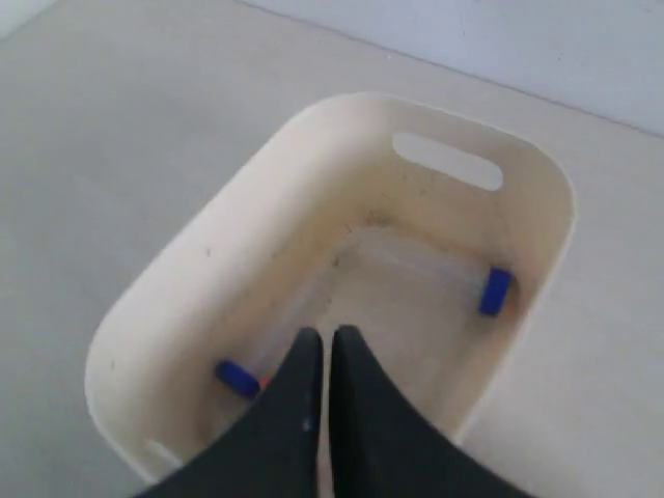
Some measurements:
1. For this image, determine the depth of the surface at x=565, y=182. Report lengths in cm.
roughly 25.5 centimetres
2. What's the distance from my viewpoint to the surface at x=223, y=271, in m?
roughly 0.317 metres
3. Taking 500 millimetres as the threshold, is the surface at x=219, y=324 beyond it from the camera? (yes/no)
no
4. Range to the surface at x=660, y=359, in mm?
roughly 338 millimetres
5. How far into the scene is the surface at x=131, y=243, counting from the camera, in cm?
roughly 45.8 centimetres
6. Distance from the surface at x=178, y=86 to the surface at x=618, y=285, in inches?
roughly 18.6 inches
